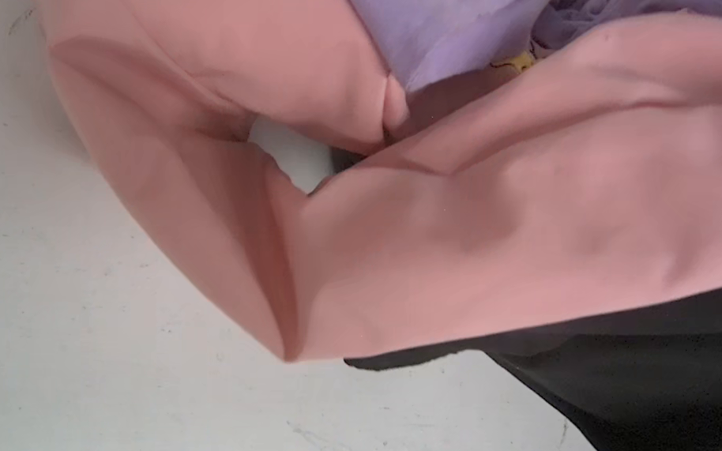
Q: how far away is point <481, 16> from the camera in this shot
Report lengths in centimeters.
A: 18.1 centimeters.
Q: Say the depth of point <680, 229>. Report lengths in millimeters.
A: 163 millimeters.
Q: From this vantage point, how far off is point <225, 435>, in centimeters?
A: 25.2 centimeters.
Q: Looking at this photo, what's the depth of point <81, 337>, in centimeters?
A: 21.7 centimeters.
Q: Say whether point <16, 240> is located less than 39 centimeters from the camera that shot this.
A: Yes.
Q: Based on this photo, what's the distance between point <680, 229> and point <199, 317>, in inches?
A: 7.8 inches.
